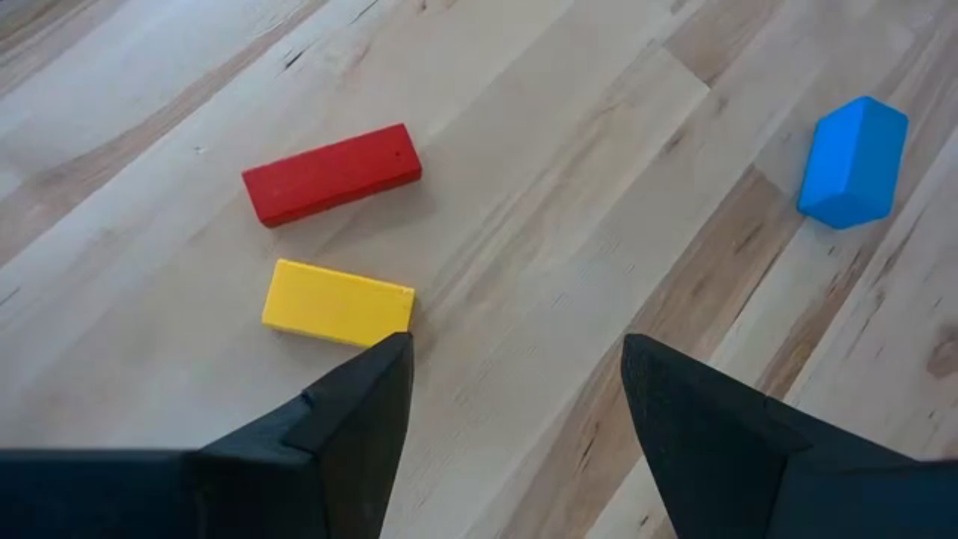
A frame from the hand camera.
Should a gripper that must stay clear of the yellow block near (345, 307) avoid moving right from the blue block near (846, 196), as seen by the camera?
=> No
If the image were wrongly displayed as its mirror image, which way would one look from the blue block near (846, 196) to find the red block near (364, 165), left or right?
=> Right
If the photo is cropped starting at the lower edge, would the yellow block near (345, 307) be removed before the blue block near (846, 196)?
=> Yes
